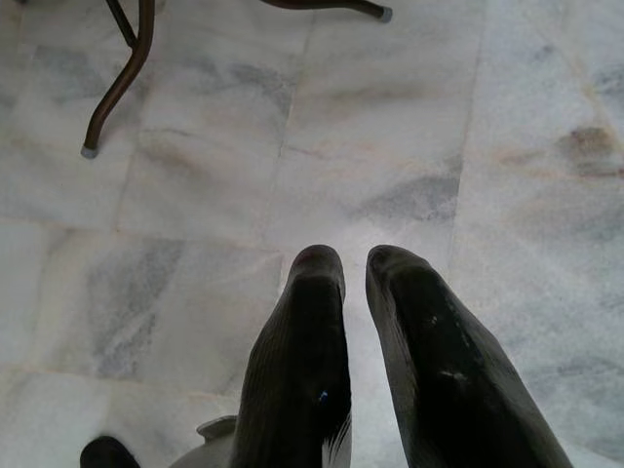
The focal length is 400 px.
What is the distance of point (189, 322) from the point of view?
2.247 feet

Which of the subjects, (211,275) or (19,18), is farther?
(19,18)

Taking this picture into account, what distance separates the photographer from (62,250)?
0.737m

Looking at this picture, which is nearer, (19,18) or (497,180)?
(497,180)

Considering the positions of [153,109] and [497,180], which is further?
[153,109]

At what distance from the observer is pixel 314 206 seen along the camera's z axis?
2.339 ft

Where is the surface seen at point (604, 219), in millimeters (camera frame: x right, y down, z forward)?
(505, -19, 678)

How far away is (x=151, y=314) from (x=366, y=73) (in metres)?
0.602

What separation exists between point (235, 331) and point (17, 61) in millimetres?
782

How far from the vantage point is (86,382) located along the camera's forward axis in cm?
67.6

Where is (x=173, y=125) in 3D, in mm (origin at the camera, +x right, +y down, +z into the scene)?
(-276, -209, 780)

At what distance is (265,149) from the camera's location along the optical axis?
0.746 m

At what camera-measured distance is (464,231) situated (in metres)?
0.687

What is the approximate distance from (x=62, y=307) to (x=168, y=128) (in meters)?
0.387

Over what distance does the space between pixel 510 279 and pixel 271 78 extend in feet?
1.902

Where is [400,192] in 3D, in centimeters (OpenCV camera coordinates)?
(15.8, -6.8, 70.8)

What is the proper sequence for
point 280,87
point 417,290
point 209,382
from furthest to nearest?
point 280,87, point 209,382, point 417,290

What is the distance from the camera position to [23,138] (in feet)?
2.702

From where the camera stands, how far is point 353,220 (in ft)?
2.303

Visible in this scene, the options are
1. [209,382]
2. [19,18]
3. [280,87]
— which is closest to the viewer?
[209,382]

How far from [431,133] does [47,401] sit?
0.828 meters

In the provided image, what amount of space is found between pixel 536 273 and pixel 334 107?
1.527ft

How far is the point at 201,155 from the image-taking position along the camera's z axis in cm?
75.6
